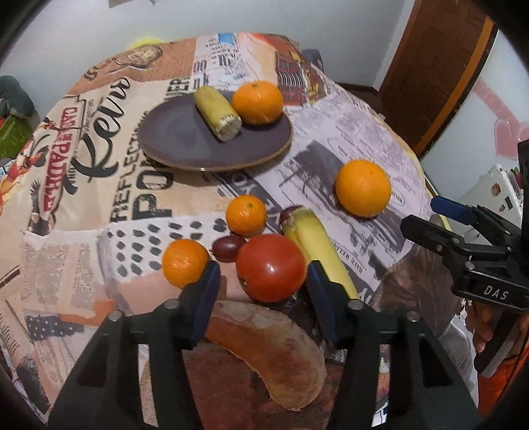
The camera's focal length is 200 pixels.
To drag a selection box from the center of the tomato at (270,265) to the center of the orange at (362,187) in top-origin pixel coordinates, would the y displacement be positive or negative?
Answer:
negative
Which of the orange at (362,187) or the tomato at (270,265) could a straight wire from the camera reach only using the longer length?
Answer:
the orange
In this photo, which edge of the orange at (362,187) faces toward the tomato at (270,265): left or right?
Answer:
left
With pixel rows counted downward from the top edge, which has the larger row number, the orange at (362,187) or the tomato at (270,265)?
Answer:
the tomato
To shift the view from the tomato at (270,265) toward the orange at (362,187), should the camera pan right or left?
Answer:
right
